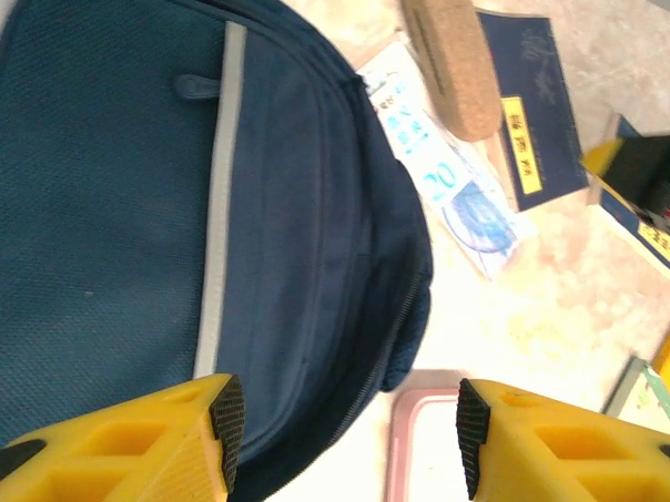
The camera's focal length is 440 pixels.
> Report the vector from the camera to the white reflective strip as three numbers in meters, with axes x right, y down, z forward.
(-0.059, -0.109, 0.230)
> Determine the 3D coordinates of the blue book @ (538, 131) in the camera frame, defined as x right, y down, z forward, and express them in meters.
(0.191, -0.109, 0.435)
